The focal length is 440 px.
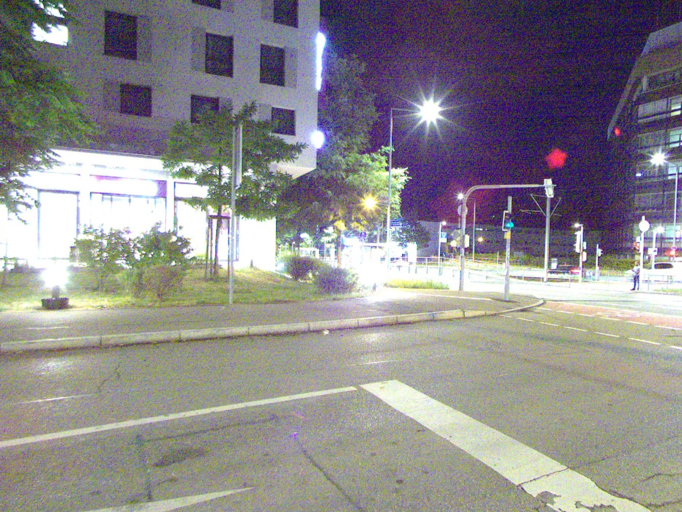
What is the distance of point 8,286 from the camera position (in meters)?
10.3

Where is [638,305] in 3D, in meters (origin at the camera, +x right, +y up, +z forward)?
(9.38, -1.51, 13.30)

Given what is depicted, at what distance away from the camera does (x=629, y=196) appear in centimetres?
5723

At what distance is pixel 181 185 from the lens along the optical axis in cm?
2034

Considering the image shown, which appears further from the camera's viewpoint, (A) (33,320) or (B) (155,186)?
(B) (155,186)

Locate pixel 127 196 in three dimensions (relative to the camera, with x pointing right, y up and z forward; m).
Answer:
(-9.31, 2.49, 19.74)

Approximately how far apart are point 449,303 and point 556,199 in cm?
3212

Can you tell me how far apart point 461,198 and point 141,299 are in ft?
54.7

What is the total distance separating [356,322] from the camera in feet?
28.1

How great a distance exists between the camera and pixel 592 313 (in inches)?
433

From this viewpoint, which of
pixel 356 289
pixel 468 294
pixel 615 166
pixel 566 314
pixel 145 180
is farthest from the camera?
pixel 615 166

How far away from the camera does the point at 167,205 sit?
19875 millimetres

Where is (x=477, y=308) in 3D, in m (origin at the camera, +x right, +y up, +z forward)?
(3.48, -1.29, 10.99)

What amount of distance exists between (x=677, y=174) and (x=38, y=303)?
214 ft

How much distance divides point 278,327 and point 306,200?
93.4ft

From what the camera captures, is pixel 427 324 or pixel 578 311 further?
pixel 578 311

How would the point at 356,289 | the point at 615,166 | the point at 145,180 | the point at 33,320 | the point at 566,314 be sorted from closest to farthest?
the point at 33,320
the point at 566,314
the point at 356,289
the point at 145,180
the point at 615,166

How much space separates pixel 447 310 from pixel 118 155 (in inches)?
553

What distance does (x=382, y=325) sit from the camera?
28.2 ft

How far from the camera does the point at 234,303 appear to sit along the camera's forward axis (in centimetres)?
947

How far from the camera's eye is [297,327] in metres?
8.01

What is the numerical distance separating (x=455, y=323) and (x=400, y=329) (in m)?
1.61
